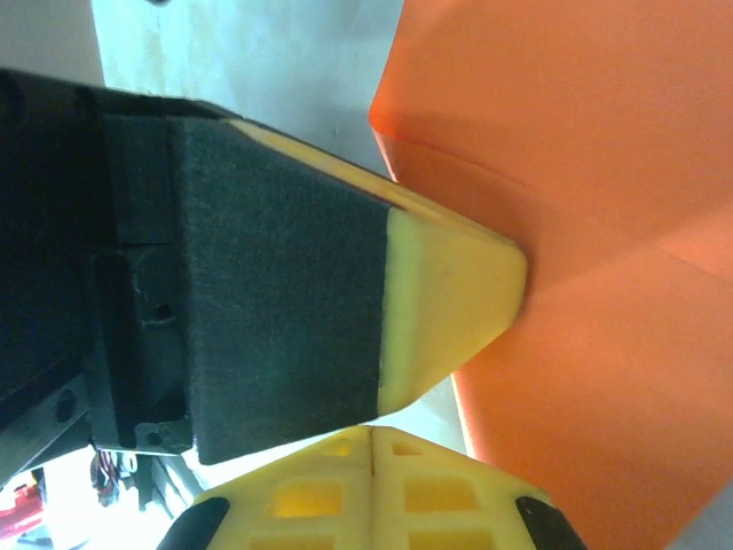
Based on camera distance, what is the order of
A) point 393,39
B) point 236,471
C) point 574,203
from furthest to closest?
point 236,471 → point 393,39 → point 574,203

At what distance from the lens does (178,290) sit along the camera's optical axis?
75mm

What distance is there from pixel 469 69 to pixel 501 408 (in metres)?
0.077

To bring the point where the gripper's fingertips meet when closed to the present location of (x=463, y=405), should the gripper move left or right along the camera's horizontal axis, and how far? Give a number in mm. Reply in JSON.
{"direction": "right", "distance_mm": 24}

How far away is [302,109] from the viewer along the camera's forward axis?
0.136 m

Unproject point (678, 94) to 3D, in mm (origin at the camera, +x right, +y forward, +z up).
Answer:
(50, 72, 30)

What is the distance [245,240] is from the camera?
66mm

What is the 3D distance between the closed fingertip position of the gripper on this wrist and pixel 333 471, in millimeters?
23

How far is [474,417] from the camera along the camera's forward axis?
4.37 inches

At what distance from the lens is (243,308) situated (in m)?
0.069

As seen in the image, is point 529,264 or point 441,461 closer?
point 441,461

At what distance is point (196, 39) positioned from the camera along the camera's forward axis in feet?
0.561

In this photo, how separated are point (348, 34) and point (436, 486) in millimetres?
109

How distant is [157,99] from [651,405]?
109 millimetres

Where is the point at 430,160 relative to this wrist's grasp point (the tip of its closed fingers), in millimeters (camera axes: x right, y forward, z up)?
(14, 14, 64)

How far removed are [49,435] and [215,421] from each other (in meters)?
0.027

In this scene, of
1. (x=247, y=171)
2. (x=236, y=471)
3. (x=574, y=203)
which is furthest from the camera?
(x=236, y=471)

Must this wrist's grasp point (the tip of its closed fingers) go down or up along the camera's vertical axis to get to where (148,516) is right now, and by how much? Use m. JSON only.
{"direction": "down", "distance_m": 0.136}

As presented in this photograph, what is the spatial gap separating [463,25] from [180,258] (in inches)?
2.98

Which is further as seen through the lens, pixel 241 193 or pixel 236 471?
pixel 236 471

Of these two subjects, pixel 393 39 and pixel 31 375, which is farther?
pixel 393 39

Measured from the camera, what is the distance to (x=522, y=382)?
100 mm

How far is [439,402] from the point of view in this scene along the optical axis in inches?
4.68

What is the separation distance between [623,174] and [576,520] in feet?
0.240

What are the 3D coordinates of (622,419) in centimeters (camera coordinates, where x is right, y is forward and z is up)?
(5.0, 8.7, -2.7)

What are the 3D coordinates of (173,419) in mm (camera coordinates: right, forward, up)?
(-36, 83, -26)

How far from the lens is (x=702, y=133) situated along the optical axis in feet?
0.233
